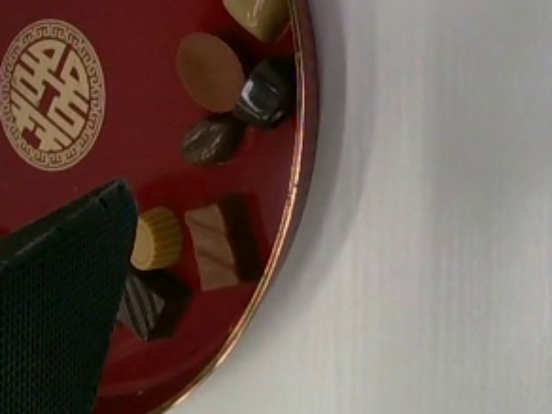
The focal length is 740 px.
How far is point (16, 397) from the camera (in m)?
0.10
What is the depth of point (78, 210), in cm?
12.4
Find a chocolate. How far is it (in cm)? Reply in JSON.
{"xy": [208, 144], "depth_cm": 28.9}
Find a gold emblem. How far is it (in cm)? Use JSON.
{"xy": [50, 82], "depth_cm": 34.1}
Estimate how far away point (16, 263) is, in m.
0.10
